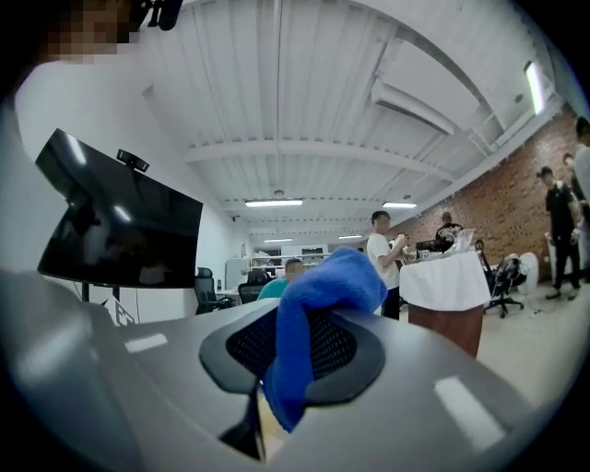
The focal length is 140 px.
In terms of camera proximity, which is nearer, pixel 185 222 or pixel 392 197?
pixel 185 222

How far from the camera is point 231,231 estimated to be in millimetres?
3849

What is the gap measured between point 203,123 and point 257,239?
3582 mm

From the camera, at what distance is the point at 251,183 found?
2773 mm

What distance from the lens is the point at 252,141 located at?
1.771 m

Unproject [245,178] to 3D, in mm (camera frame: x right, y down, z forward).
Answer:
(-1008, -1075, 2594)

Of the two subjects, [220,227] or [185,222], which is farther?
[220,227]

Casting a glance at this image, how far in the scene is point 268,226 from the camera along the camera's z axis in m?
4.483

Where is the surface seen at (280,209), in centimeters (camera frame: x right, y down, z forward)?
(-44.2, -64.2, 393.7)

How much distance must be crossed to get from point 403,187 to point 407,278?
3.621 meters

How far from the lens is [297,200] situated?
2.713 metres

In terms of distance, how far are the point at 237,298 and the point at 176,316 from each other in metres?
1.097

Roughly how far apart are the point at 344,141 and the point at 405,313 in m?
3.331

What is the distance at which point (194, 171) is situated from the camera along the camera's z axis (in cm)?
196.6

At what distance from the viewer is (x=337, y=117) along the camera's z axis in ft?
4.875

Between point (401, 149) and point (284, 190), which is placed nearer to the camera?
point (401, 149)

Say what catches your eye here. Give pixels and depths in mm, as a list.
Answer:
- blue cloth (317,296): 81 mm

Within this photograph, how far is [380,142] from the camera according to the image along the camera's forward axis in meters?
1.835
